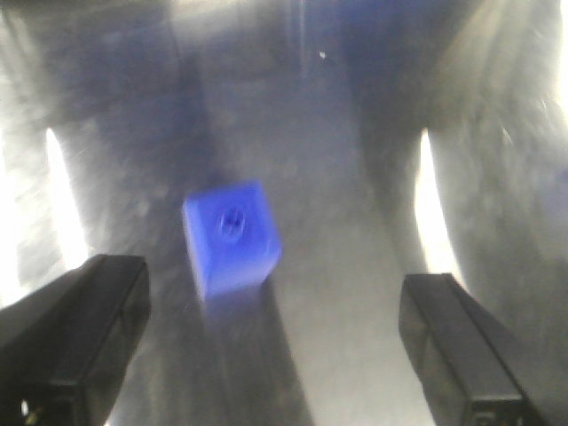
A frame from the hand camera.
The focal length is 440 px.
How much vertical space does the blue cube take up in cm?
7.0 cm.
